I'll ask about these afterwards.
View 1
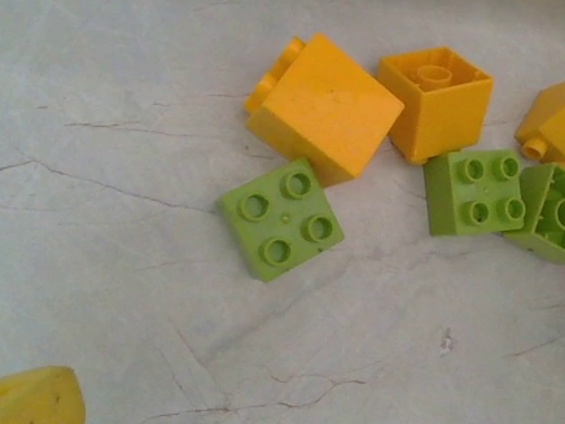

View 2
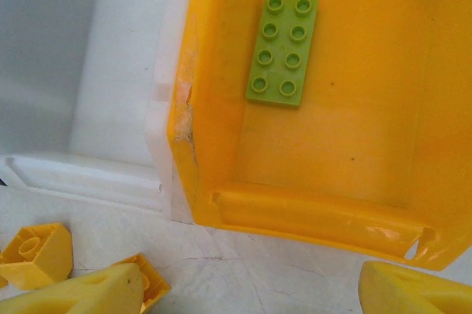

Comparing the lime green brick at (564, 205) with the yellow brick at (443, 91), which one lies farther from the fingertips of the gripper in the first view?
The lime green brick
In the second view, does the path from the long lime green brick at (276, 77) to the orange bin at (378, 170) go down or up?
Down
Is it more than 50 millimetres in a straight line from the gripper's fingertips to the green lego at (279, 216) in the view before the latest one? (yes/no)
Yes
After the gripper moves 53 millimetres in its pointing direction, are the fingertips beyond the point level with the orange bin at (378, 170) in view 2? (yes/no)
No
